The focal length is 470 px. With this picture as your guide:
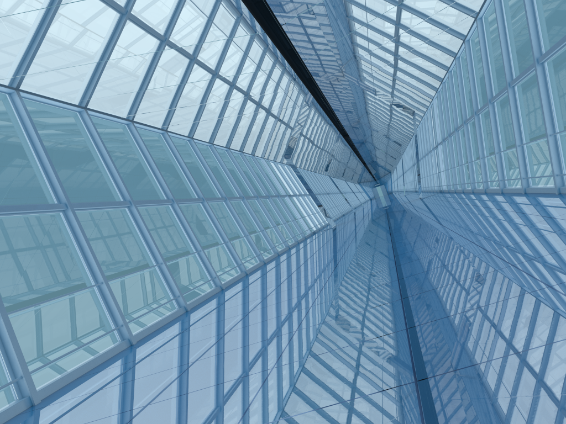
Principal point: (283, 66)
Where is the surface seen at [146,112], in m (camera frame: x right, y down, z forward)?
(-3.25, 1.10, 11.18)

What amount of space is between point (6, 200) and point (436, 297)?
47838mm

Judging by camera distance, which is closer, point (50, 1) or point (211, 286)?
point (50, 1)

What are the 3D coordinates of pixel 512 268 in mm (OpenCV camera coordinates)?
(1961, 1724, 3996)

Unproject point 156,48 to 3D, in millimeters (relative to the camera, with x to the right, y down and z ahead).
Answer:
(-1895, -263, 7021)

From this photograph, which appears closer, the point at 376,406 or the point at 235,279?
the point at 376,406

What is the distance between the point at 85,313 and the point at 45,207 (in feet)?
116

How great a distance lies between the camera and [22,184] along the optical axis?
42342 mm

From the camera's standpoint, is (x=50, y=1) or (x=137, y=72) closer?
(x=50, y=1)

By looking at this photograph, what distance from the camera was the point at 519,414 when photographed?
69.9 inches

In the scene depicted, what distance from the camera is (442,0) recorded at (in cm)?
979

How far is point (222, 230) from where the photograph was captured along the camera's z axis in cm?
1279

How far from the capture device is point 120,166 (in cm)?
3735

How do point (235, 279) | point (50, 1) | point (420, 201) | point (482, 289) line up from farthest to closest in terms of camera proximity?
1. point (420, 201)
2. point (235, 279)
3. point (50, 1)
4. point (482, 289)

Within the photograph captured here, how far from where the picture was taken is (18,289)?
39.5 metres

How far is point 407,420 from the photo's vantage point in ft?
6.60

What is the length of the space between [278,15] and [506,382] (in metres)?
5.02

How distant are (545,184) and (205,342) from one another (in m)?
21.9

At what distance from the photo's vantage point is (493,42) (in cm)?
2883

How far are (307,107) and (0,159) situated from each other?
138ft

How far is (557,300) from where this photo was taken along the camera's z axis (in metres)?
2.86

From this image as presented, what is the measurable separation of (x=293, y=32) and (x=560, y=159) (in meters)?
5.07

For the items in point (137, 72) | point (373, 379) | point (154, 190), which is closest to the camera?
point (373, 379)
